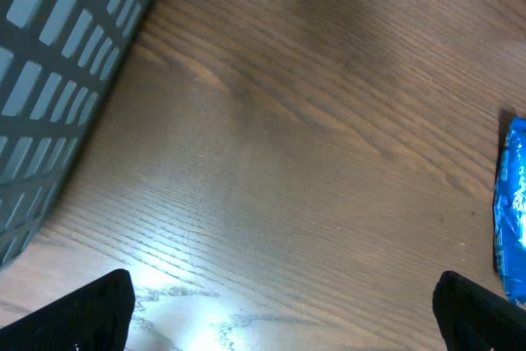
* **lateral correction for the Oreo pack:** right
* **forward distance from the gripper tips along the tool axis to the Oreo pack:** 9 inches
